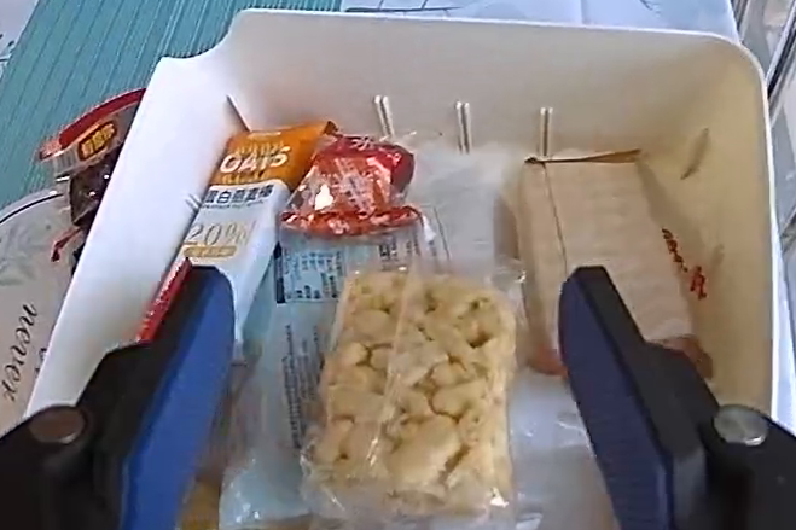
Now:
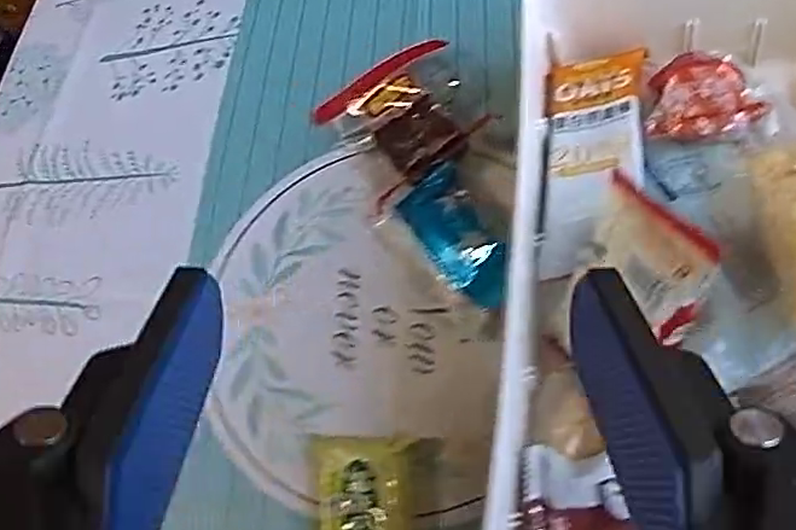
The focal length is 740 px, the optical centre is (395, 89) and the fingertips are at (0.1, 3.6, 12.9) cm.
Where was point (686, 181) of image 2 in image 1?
[309, 283]
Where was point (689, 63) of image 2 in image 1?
[337, 152]
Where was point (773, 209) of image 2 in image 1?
[334, 347]
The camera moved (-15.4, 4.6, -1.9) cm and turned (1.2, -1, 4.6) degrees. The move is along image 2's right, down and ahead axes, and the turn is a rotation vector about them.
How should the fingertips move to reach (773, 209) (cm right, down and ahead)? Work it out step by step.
In image 1: (334, 347)
Lens distortion: too large to triangulate
Depth by eye ≈ 25.6 cm
Right of the camera ≈ 14.6 cm
Down from the camera ≈ 4.6 cm
Offset = (right, down, depth) - fingertips = (14.6, 4.6, 25.6) - (0.1, 3.6, 12.9) = (14.5, 1.0, 12.7) cm
Would the fingertips close on that exact spot? no
